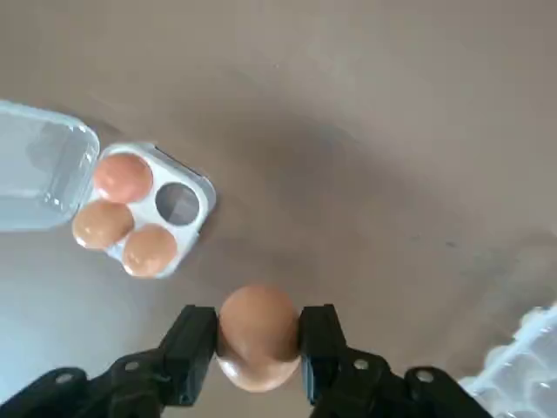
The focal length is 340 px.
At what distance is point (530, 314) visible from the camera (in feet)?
0.98

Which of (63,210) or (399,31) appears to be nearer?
(399,31)

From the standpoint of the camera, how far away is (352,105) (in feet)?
0.92

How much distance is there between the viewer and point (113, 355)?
1.302 ft

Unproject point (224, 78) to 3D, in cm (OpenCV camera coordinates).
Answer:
(-4.9, -11.4, 28.6)

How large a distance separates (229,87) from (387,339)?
291 millimetres

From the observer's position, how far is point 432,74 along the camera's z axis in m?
0.27

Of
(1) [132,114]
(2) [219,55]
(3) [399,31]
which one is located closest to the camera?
(3) [399,31]

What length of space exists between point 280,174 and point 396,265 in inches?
5.51

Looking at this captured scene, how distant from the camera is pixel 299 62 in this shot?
27.5 centimetres

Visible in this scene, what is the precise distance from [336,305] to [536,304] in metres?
0.19

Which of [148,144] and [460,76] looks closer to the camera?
[460,76]

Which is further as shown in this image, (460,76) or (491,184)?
(491,184)

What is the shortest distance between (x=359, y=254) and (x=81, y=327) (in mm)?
328

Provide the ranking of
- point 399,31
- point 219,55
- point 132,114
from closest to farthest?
1. point 399,31
2. point 219,55
3. point 132,114

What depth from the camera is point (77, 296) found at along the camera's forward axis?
37.5 cm

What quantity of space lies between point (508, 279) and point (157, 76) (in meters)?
0.37

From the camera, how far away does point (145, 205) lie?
29.7 centimetres

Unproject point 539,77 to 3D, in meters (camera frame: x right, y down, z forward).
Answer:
(0.200, -0.104, 0.259)

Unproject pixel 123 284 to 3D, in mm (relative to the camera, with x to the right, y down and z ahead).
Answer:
(-171, 78, 363)

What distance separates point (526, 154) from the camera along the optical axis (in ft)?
0.91

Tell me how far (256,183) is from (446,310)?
22.4 cm

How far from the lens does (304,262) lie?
1.085 feet
